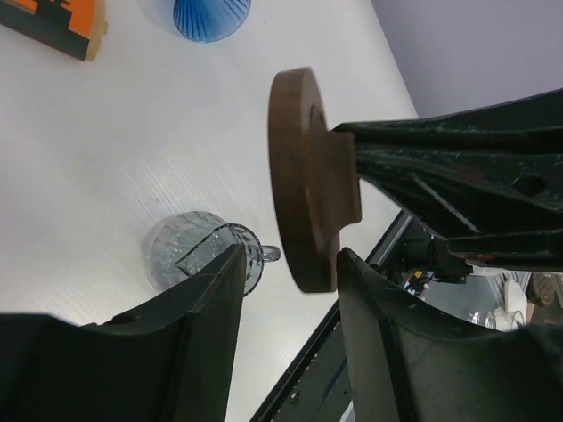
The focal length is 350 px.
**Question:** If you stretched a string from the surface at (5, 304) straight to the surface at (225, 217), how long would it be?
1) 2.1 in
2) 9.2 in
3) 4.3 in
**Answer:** 2

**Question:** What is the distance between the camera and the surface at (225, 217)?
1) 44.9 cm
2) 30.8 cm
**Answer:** 1

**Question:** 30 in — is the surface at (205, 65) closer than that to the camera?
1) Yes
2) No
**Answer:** 1

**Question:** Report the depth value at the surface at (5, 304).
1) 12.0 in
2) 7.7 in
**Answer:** 1

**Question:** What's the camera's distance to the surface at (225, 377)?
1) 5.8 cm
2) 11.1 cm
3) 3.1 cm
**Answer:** 2

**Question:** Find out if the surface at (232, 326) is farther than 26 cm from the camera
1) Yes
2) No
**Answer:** 2

